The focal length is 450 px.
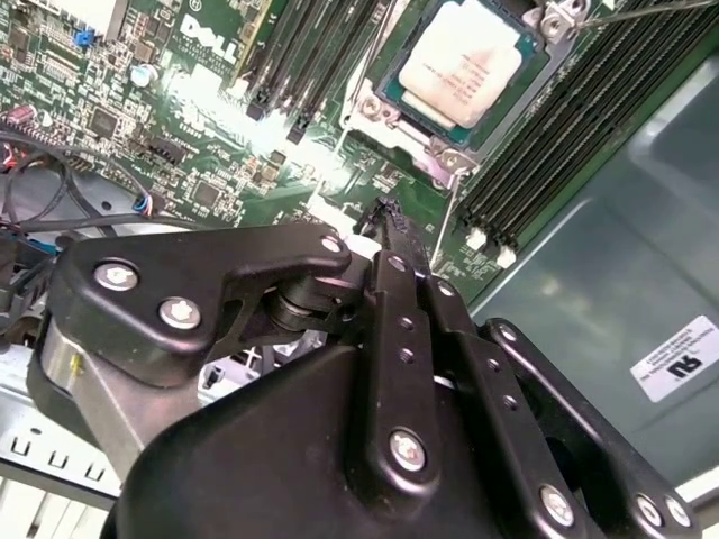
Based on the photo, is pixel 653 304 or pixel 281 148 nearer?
pixel 653 304

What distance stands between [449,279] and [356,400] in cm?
19.6

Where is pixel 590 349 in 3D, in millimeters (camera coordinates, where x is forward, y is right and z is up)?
(180, 94, -34)

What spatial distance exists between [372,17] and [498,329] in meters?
0.146

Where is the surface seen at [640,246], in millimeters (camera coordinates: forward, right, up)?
(182, 117, 8)

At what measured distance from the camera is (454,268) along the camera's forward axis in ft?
0.851

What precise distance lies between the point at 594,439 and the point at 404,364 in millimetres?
49

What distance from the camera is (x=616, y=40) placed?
0.634 feet

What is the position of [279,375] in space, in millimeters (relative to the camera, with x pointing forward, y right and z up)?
(77, -14, -19)

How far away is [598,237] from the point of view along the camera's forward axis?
206mm

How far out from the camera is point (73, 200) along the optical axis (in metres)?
0.237

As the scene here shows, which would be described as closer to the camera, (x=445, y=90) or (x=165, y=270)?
(x=165, y=270)

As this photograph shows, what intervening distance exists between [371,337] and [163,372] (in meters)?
0.038

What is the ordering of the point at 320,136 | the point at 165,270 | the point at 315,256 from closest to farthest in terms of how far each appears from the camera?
1. the point at 165,270
2. the point at 315,256
3. the point at 320,136

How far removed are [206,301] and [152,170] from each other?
0.607ft

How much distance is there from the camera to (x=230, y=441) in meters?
0.060

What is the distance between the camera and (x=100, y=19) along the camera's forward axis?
0.620ft

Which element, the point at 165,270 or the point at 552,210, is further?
the point at 552,210

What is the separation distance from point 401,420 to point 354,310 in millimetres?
50

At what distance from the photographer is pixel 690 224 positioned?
167mm

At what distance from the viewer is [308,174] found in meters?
0.232

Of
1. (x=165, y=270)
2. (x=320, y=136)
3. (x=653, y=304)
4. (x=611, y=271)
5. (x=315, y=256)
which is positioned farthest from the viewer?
(x=320, y=136)

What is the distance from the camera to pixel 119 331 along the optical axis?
0.066 m
